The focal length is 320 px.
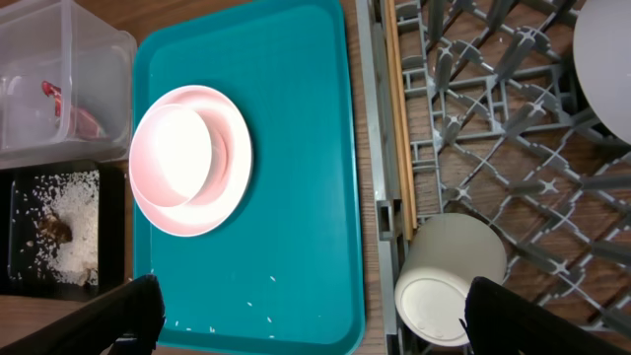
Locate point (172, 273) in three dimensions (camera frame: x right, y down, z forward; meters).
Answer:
(-0.182, 0.126, 0.411)

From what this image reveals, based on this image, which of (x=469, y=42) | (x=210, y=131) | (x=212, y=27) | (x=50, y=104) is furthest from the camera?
(x=50, y=104)

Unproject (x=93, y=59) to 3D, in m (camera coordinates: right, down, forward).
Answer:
(-0.271, -0.143, 0.390)

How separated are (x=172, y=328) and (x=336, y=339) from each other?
0.217 metres

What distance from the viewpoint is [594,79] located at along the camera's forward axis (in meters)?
0.201

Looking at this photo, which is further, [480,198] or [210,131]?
[210,131]

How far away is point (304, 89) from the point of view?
0.367 m

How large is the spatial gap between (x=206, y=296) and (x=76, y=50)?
32.6cm

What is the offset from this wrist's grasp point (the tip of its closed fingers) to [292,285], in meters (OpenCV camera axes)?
(-0.022, 0.087, 0.261)

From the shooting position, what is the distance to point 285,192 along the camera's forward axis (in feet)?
1.200

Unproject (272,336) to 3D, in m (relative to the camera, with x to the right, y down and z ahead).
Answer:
(-0.045, 0.181, 0.359)

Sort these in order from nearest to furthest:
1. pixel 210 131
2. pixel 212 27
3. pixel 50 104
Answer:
pixel 210 131 < pixel 212 27 < pixel 50 104

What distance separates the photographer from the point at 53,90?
0.500 meters

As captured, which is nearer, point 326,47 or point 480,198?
point 480,198

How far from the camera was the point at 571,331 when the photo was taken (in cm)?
6.2

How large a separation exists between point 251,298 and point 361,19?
31.1 centimetres

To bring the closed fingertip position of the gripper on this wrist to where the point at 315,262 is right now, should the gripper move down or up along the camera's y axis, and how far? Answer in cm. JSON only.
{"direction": "down", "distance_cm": 6.0}

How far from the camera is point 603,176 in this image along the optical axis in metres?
0.248

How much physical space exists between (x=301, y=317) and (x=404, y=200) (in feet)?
0.567

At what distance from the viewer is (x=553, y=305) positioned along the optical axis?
27.1 centimetres

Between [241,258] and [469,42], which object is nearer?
[469,42]

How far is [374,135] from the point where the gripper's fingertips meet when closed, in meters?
0.164

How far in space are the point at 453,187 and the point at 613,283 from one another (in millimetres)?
144

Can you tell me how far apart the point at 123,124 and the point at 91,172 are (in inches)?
4.15

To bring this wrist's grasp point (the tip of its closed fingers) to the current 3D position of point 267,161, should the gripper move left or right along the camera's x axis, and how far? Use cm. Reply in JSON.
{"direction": "left", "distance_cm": 5.3}

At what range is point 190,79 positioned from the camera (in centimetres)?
42.2

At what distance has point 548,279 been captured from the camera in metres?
0.274
